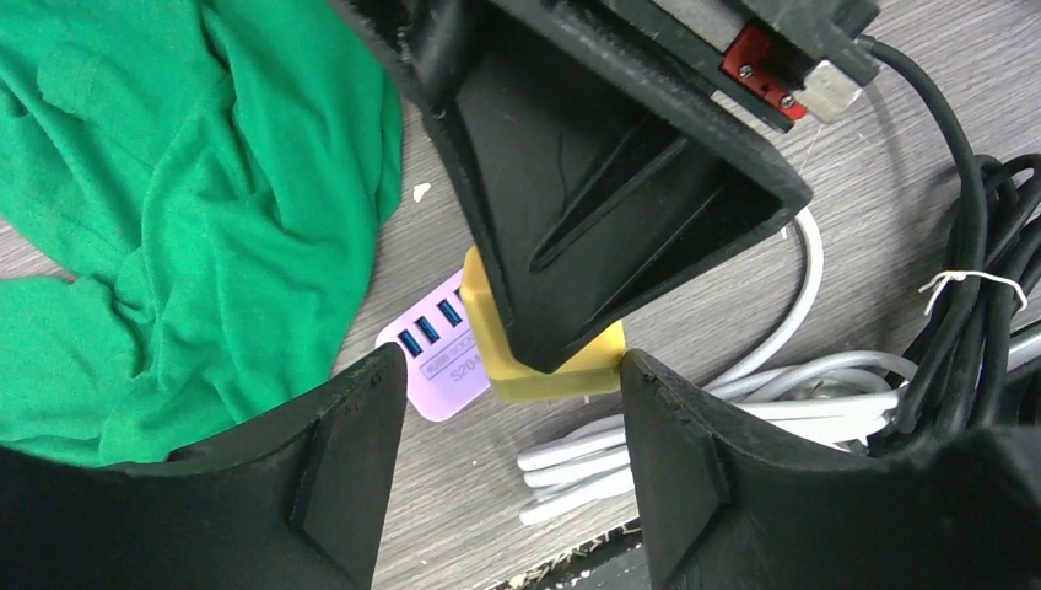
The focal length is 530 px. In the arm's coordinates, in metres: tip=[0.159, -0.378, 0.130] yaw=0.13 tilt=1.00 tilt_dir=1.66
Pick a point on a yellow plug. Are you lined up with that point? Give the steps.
Yellow plug: at (587, 375)
Going straight down, the gripper lands at: (511, 362)
Error right in the picture ≈ 0.022 m
Error up in the picture ≈ -0.004 m
Picture right, in the arm's axes = (cos(yaw), sin(yaw)) = (cos(0.13), sin(0.13)) = (0.992, 0.130)
Picture up, in the arm's axes = (-sin(yaw), cos(yaw)) = (-0.130, 0.992)
Move = error right * picture right + error up * picture up = 0.022 * (0.992, 0.130) + (-0.004) * (-0.130, 0.992) = (0.022, -0.001) m
Goal = tip + move = (0.159, -0.378) + (0.022, -0.001) = (0.181, -0.379) m
Distance to move = sqrt(0.022^2 + (-0.001)^2) = 0.022 m
Lined up (within 0.02 m)? 0.022 >= 0.02, so no
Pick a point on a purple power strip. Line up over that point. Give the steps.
Purple power strip: at (431, 332)
Going straight down, the gripper lands at: (511, 362)
Error right in the picture ≈ -0.032 m
Error up in the picture ≈ 0.014 m
Picture right, in the arm's axes = (cos(yaw), sin(yaw)) = (cos(0.13), sin(0.13)) = (0.992, 0.130)
Picture up, in the arm's axes = (-sin(yaw), cos(yaw)) = (-0.130, 0.992)
Move = error right * picture right + error up * picture up = -0.032 * (0.992, 0.130) + 0.014 * (-0.130, 0.992) = (-0.034, 0.010) m
Goal = tip + move = (0.159, -0.378) + (-0.034, 0.010) = (0.125, -0.368) m
Distance to move = sqrt((-0.034)^2 + 0.010^2) = 0.035 m
Lined up before moving (within 0.02 m)? 0.035 >= 0.02, so no
